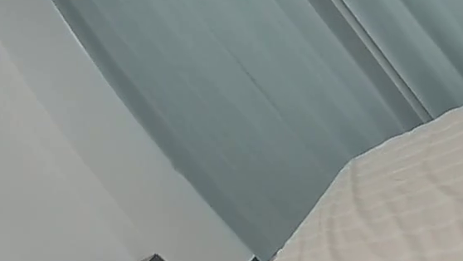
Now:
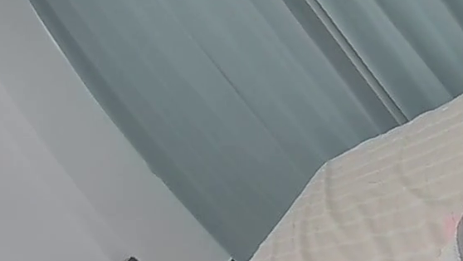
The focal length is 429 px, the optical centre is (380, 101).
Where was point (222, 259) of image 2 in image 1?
[246, 256]
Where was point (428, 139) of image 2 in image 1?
[455, 136]
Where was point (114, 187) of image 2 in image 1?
[138, 185]
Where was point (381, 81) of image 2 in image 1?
[405, 79]
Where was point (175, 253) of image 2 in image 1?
[199, 251]
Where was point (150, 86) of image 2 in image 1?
[174, 84]
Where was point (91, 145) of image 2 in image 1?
[115, 144]
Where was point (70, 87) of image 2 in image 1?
[94, 86]
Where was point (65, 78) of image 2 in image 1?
[89, 77]
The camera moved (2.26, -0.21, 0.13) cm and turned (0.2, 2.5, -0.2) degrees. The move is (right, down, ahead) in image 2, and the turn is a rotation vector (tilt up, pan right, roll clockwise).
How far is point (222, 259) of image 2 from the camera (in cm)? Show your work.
In image 1: (246, 256)
Lens distortion: too large to triangulate
Depth by eye ≈ 256.5 cm
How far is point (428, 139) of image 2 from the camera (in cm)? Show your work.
In image 1: (455, 136)
Lens distortion: small
Without the rotation = (455, 136) rotated by (-0.2, -2.5, 0.2) degrees = (436, 137)
Disparity in x = 436 - 428 = 8 px, too small to triangulate
Depth by eye ≈ 118.5 cm
